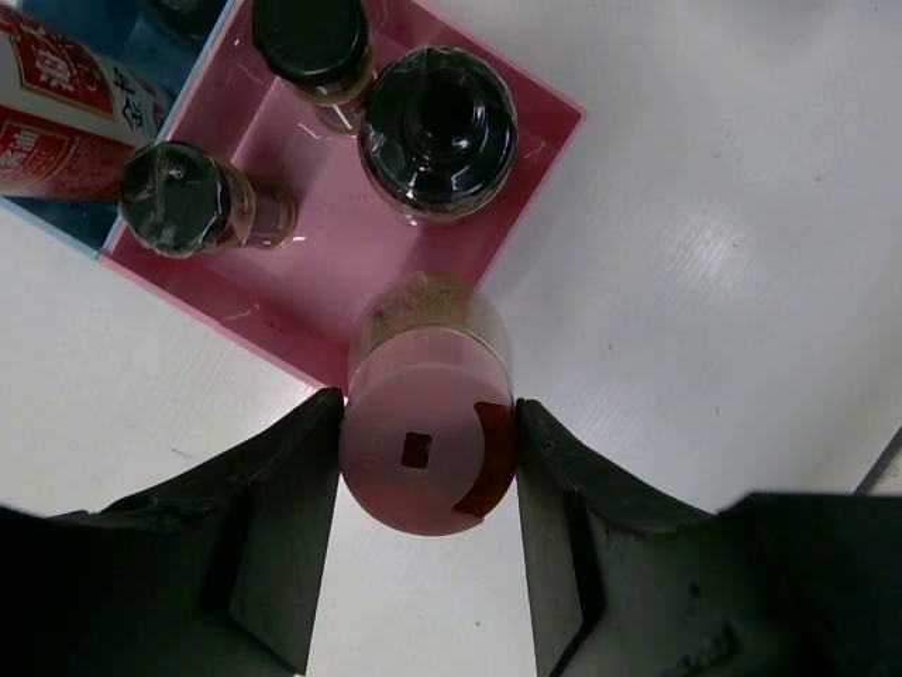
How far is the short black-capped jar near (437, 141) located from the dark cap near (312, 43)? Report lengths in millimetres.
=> 65
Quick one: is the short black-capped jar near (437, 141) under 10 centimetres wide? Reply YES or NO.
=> YES
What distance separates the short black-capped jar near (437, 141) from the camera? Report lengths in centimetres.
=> 17.4
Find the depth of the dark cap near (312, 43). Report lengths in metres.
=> 0.194
